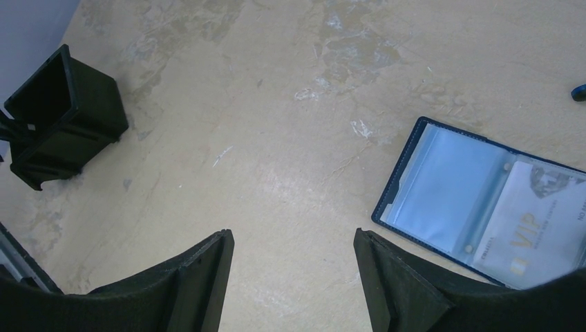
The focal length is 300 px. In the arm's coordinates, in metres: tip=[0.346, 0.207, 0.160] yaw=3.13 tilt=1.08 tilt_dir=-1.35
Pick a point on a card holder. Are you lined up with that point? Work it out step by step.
Card holder: pixel (466, 185)
Where the gripper would land if lowered straight down: (358, 230)
Gap right in the picture ≈ 0.093 m
Gap up in the picture ≈ 0.035 m
Picture right, in the arm's axes = (cos(yaw), sin(yaw)) = (cos(3.13), sin(3.13)) = (-1.000, 0.012)
Picture up, in the arm's axes = (-sin(yaw), cos(yaw)) = (-0.012, -1.000)
Move = gap right · picture right + gap up · picture up = 0.093 · (-1.000, 0.012) + 0.035 · (-0.012, -1.000) = (-0.093, -0.034) m
Goal = tip + move = (0.346, 0.207) + (-0.093, -0.034) = (0.253, 0.173) m
Length of the move = √((-0.093)² + (-0.034)²) = 0.099 m
Lined up (within 0.02 m)? 0.099 ≥ 0.02, so no
